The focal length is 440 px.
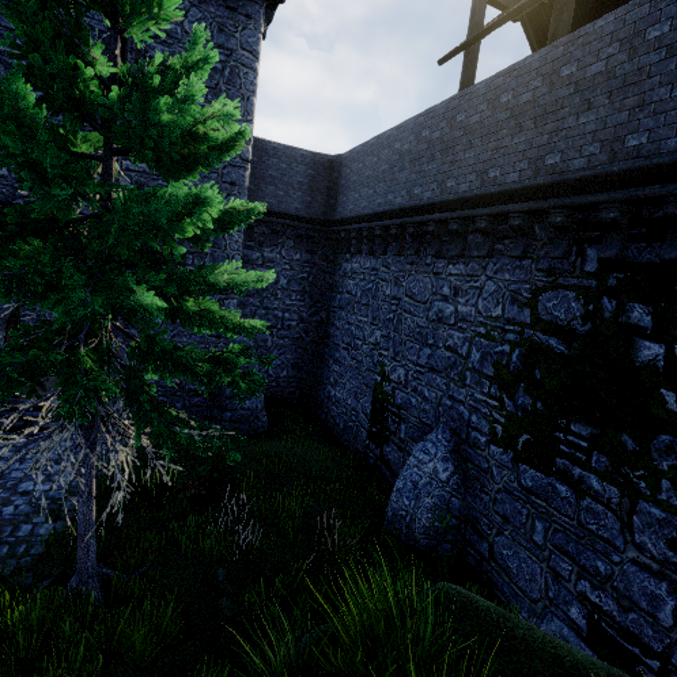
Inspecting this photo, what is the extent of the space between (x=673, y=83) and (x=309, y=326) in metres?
14.7

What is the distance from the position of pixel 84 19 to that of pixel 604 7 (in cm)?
1325

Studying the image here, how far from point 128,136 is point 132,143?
9 cm

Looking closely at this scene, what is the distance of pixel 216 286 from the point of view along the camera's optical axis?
213 inches

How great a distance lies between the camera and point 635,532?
6283 mm

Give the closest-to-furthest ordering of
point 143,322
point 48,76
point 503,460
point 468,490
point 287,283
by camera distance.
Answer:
point 48,76 → point 143,322 → point 503,460 → point 468,490 → point 287,283

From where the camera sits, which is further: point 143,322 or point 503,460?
point 503,460

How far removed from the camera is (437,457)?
32.9 feet

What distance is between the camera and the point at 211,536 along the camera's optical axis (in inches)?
350

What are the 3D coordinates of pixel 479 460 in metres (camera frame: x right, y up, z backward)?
(3.11, -2.67, -9.47)

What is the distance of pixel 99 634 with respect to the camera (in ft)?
20.6

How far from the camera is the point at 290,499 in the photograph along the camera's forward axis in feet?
35.6

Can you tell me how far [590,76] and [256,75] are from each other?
411 inches

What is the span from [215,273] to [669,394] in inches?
255

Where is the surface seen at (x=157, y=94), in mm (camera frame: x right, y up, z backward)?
(-2377, 3219, -5810)

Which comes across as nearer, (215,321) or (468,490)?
(215,321)

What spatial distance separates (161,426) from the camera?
622 cm

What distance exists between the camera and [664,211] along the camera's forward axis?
5.79 metres

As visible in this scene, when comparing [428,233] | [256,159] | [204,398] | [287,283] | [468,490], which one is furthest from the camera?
[287,283]

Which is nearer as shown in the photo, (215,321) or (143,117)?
(143,117)

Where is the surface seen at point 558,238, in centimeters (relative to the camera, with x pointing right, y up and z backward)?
(400, 182, -769)

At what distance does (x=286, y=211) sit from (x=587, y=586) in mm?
14900

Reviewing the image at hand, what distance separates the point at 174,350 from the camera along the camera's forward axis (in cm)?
664
